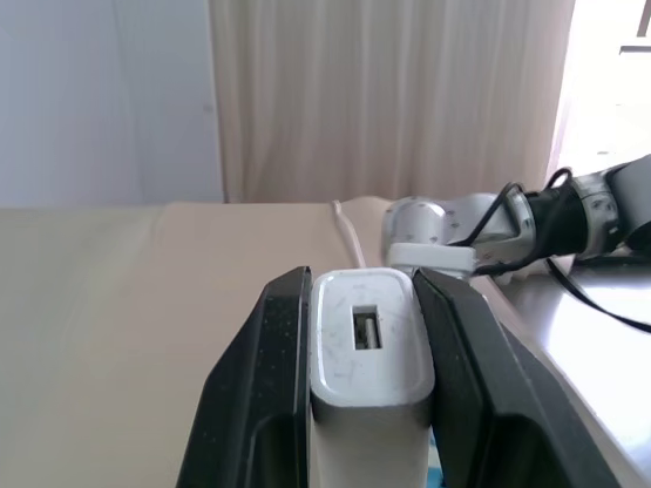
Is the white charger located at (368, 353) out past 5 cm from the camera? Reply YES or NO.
YES.
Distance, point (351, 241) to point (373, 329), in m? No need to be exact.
0.51 m.
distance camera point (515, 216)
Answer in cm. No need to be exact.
34 cm.
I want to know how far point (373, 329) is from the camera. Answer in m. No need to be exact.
0.08 m.
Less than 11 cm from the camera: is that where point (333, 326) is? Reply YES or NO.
YES.
